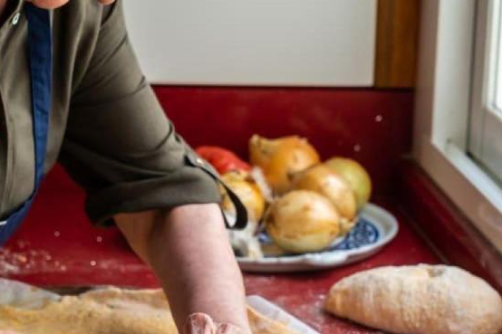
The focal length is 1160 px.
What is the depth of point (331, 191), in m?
2.162
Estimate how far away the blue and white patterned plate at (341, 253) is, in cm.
207.4
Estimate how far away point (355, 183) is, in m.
2.271
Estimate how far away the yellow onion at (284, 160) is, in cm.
230.7
